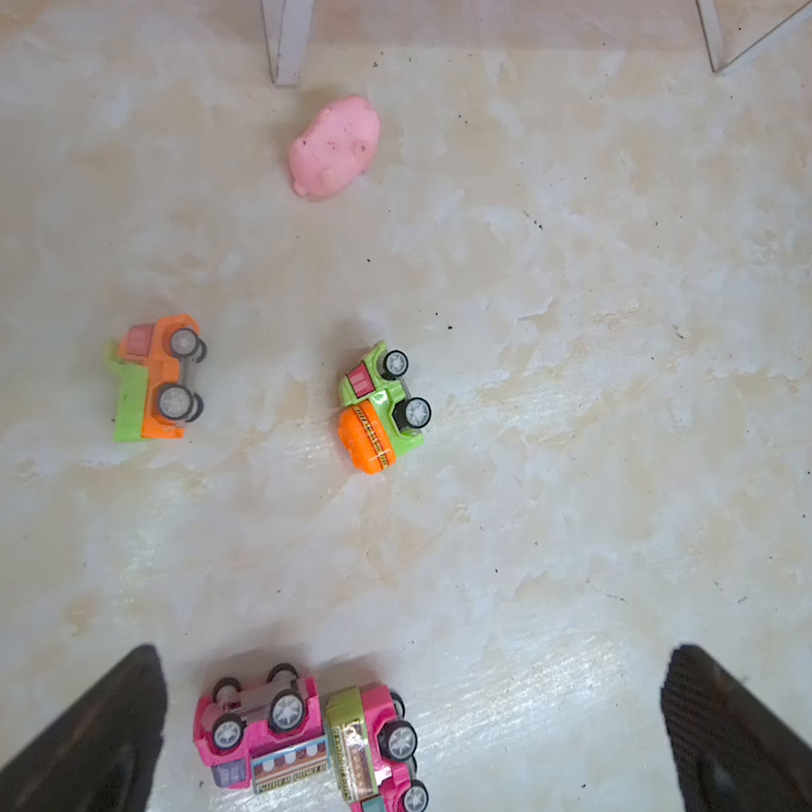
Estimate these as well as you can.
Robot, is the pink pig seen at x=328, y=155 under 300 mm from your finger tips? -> Yes
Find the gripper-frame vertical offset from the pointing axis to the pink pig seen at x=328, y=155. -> Up 49 mm
